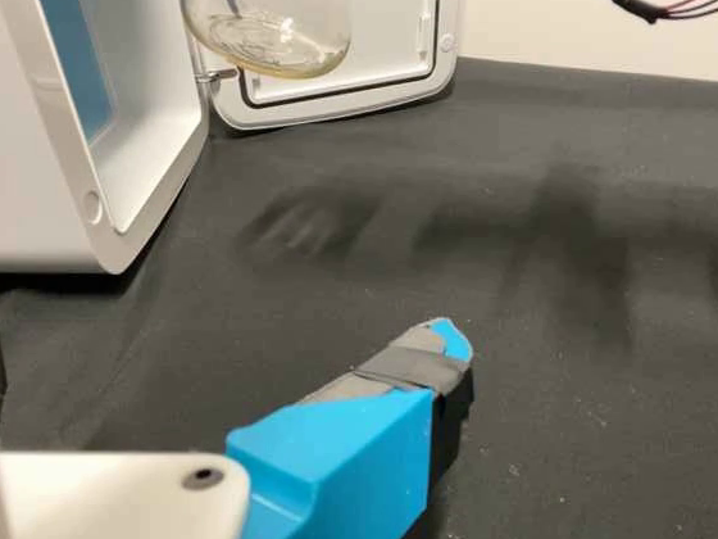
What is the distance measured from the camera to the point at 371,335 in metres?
0.330

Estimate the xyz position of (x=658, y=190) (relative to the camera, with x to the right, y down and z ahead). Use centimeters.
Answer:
(23.8, -6.3, 46.1)

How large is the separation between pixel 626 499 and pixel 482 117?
0.435 metres

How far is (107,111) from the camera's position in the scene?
20.59 inches

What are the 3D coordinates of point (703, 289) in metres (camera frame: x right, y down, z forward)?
(0.212, 0.012, 0.356)

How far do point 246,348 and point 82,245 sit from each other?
0.113 m

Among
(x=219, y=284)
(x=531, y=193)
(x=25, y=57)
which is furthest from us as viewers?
(x=531, y=193)

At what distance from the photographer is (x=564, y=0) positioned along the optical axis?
0.674 metres

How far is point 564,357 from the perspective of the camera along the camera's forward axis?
0.312 meters

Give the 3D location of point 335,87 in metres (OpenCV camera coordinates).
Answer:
(-0.024, -0.182, 0.581)

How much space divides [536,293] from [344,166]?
0.225m

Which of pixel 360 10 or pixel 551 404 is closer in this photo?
pixel 551 404

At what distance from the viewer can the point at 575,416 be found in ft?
0.917

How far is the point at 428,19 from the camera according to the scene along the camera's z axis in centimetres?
58.7

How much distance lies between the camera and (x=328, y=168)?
0.511 meters

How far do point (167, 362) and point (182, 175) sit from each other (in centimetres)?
21.6

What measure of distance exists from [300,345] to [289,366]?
17 millimetres

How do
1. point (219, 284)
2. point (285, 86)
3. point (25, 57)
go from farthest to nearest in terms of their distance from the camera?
point (285, 86) → point (219, 284) → point (25, 57)

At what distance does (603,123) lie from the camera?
0.571m

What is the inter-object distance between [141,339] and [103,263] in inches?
2.12

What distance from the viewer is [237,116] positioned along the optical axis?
1.812 feet

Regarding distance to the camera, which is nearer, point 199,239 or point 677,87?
point 199,239

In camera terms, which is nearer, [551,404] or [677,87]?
[551,404]
